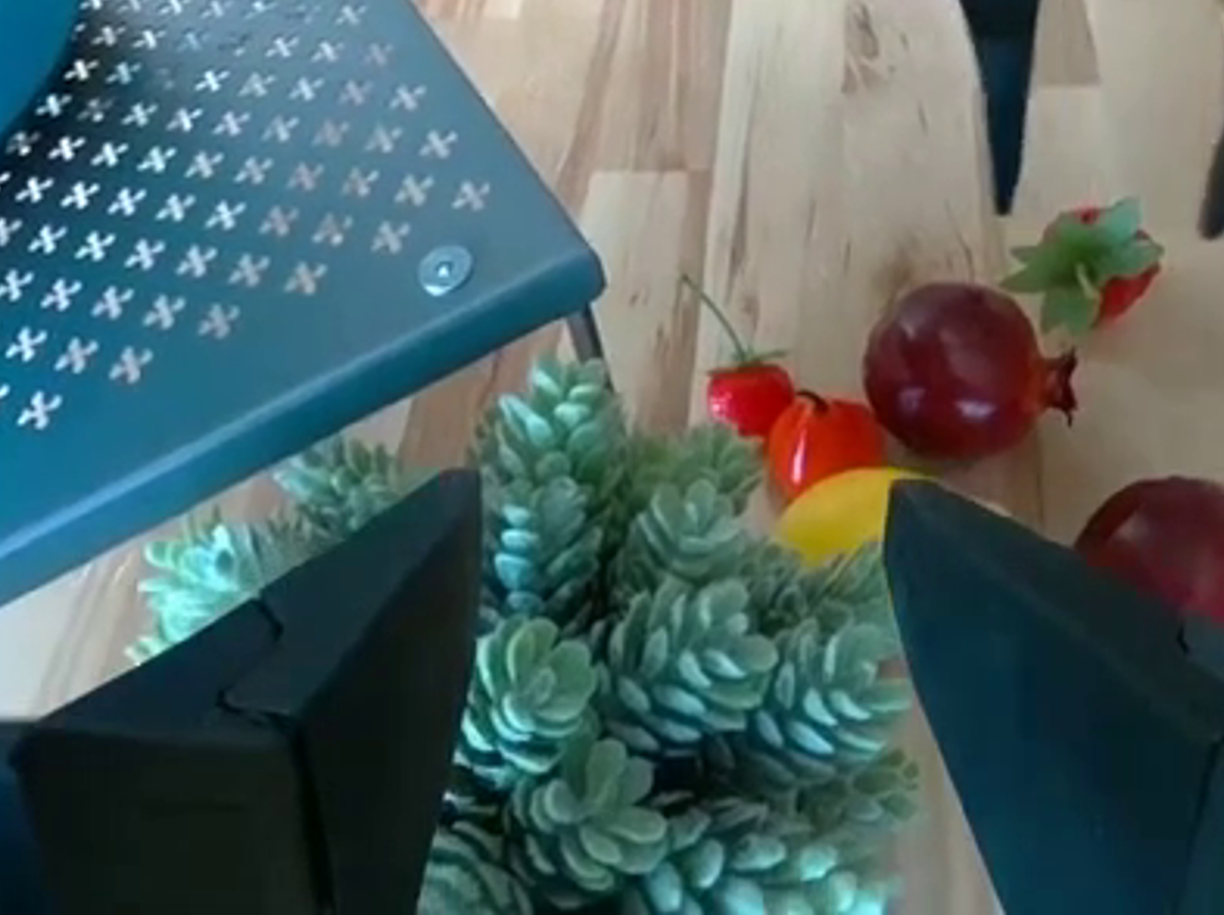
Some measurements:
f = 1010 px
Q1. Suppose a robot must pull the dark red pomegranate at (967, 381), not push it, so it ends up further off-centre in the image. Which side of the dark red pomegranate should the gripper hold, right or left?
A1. Right

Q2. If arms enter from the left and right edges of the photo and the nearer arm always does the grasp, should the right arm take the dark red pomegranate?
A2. Yes

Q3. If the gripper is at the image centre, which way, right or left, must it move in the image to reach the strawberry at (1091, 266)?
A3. Right

